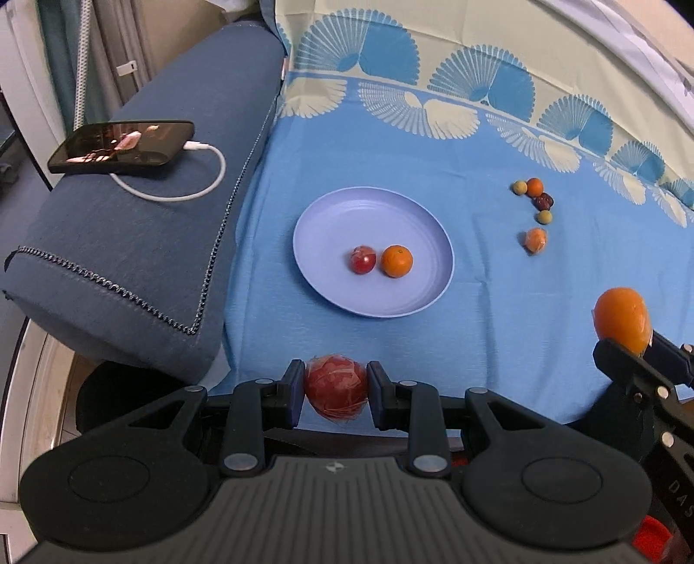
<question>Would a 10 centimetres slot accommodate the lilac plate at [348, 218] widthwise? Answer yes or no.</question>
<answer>no</answer>
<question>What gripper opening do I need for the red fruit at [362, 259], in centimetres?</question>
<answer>3.1 centimetres</answer>
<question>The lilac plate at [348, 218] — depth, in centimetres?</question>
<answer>42.7 centimetres</answer>
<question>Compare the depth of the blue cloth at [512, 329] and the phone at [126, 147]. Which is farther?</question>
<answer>the blue cloth</answer>
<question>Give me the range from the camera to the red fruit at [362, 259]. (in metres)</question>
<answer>0.376 metres</answer>
